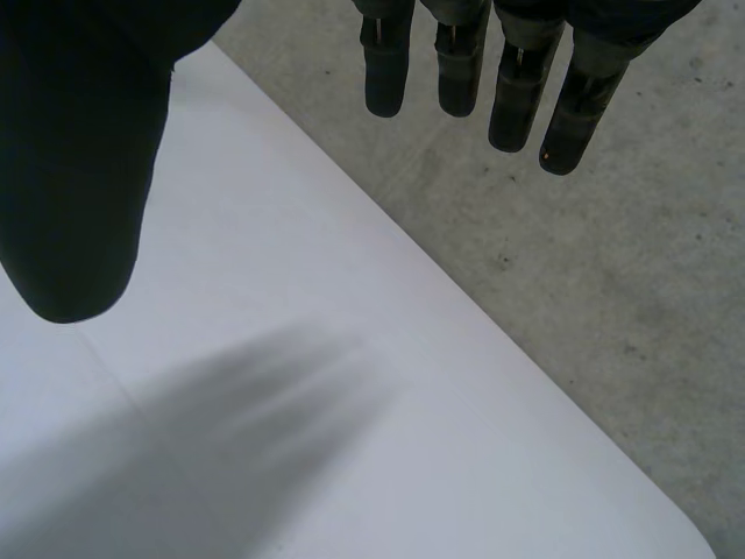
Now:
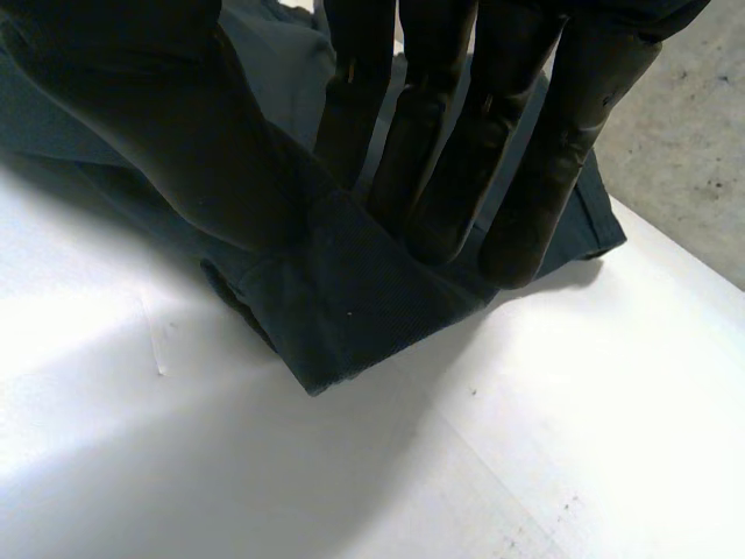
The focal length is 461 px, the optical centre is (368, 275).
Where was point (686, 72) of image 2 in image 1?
[487, 167]
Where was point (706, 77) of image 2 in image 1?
[500, 174]
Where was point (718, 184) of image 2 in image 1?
[505, 259]
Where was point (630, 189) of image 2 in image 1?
[444, 253]
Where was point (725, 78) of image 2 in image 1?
[513, 178]
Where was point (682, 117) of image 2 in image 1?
[484, 201]
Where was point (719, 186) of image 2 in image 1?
[506, 261]
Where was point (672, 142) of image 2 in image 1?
[476, 220]
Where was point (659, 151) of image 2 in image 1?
[467, 226]
